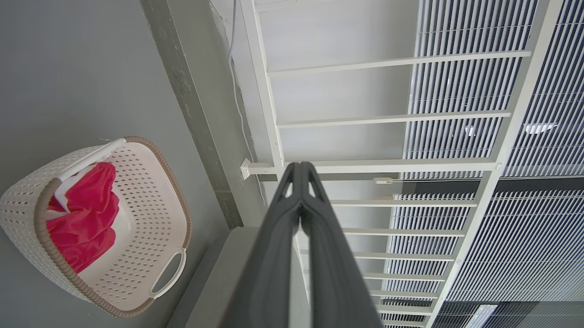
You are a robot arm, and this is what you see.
the spot at pixel [97, 309] z distance from camera ... 0.420 m.
Distance (the spot at pixel [502, 103], the spot at pixel [97, 309]) ... 1.213 m.
depth at the spot at pixel [404, 301] ... 1.325 m.
